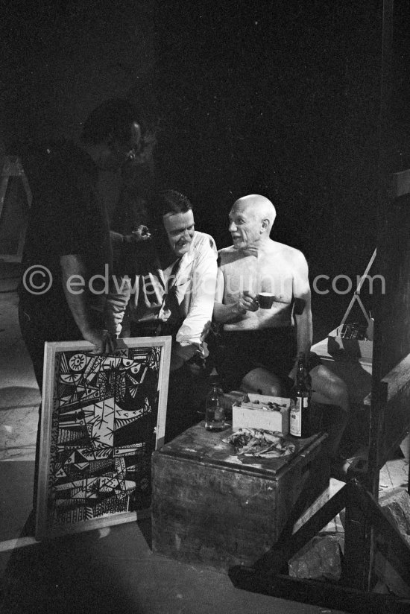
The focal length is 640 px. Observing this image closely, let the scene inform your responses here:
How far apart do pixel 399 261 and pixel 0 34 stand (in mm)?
2382

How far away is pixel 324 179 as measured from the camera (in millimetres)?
3773

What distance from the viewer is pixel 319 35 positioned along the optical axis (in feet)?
12.0

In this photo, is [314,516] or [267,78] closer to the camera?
[314,516]

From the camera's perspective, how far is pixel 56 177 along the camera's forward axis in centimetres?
346

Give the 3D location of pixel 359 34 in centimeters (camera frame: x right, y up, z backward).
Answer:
(88, 156, -363)

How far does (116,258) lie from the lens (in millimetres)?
3662

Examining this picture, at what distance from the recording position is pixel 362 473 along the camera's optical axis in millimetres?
3035

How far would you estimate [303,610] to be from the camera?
2990mm

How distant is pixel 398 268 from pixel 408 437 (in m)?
2.23

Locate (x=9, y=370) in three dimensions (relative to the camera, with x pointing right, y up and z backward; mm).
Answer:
(-1218, -397, -3955)

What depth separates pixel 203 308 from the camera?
13.0 ft

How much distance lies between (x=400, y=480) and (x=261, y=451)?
57.7 inches

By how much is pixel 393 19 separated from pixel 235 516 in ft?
8.17

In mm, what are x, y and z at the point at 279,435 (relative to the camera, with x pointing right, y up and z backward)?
(420, -721, -3562)

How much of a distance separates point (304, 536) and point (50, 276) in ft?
6.31

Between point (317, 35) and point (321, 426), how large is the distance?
2378 millimetres

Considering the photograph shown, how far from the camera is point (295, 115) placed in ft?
12.2

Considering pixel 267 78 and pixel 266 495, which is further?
pixel 267 78

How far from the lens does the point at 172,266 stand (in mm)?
3857
